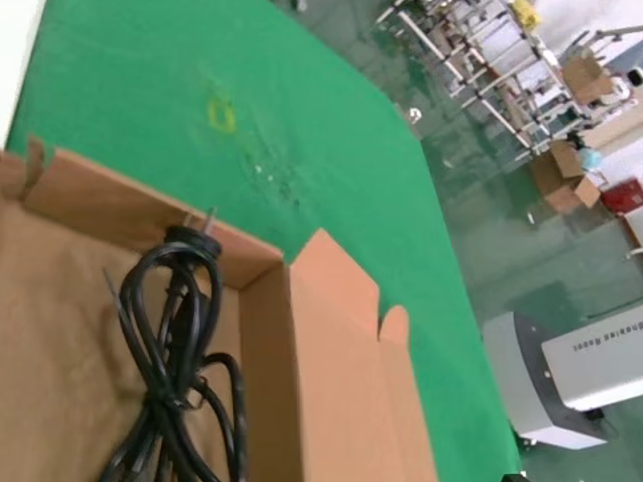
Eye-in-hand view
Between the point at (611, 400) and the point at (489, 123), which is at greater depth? the point at (489, 123)
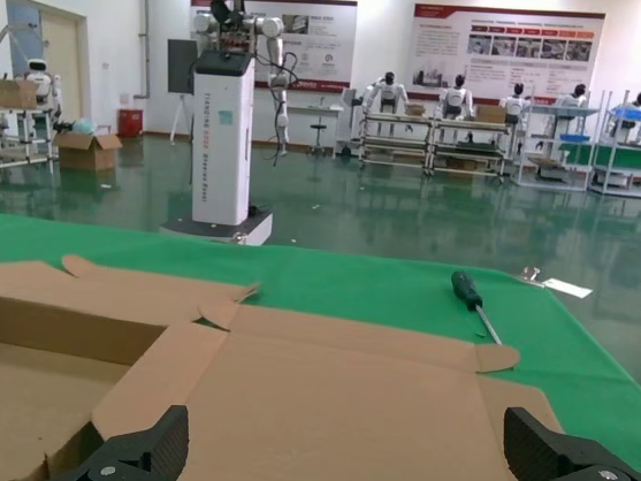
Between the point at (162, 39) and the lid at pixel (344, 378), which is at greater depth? the point at (162, 39)
